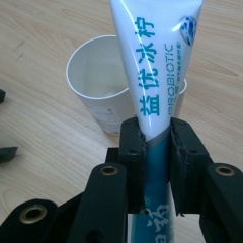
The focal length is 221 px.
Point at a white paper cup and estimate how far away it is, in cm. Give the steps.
Position in the image: (96, 86)
Edge pixels: (88, 42), (109, 133)
Span in the image = sqrt((109 - 88)^2 + (133 - 42)^2) = 93 px
True span ≈ 10.4 cm
Distance = focal length * true span / span in the image = 221 * 10.4 / 93 = 24.7 cm
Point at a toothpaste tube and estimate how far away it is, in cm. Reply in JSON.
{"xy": [158, 56], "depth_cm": 8.8}
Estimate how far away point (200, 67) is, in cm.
31.0
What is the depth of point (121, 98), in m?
0.197
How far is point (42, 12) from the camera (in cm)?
40.6
